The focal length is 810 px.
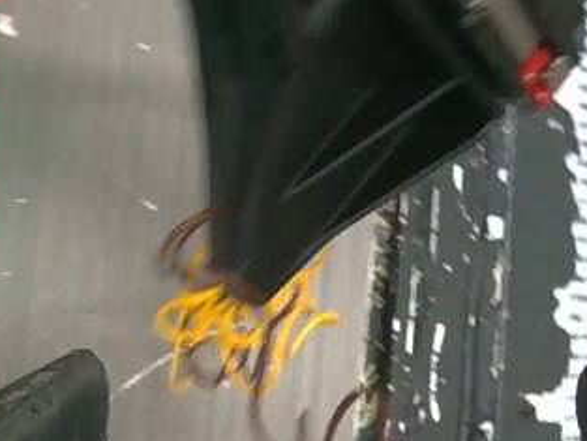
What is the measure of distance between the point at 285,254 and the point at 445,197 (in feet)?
0.816

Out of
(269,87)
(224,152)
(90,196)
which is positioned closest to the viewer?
(269,87)

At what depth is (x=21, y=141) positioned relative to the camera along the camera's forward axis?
0.390 m

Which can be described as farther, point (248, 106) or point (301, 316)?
point (301, 316)

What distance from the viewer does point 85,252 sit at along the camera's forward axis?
0.388 meters

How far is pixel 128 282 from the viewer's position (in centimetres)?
39.0

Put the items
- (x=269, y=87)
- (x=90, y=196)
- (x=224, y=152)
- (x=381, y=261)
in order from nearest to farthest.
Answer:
(x=269, y=87) → (x=224, y=152) → (x=90, y=196) → (x=381, y=261)

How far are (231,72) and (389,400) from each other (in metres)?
0.278

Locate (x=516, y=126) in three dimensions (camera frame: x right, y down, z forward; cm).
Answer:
(12.4, -5.2, 44.5)

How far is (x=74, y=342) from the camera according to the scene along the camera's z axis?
0.381 m

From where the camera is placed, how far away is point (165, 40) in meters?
0.413

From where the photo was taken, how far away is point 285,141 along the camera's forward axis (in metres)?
0.170

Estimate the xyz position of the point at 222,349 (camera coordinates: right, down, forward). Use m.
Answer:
(-0.034, 0.063, 0.391)

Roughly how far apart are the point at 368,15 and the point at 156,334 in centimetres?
26.2

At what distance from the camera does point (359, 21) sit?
15.8cm

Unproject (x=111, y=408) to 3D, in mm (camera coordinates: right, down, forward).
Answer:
(-84, 88, 380)

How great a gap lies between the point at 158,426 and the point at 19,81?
175 millimetres

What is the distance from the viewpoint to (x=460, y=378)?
16.46 inches

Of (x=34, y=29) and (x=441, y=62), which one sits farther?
(x=34, y=29)

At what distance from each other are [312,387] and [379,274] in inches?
2.67

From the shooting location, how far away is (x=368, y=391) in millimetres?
408

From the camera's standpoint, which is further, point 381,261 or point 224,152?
point 381,261

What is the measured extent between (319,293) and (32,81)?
170mm
